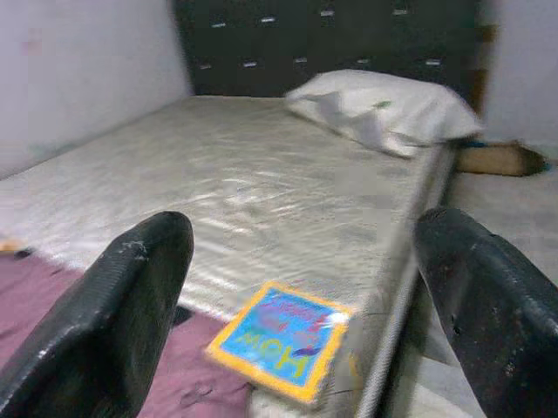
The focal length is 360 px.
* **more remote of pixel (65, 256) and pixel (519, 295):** pixel (65, 256)
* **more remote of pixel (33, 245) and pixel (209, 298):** pixel (33, 245)
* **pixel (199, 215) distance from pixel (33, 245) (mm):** 395
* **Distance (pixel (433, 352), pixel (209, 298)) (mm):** 642
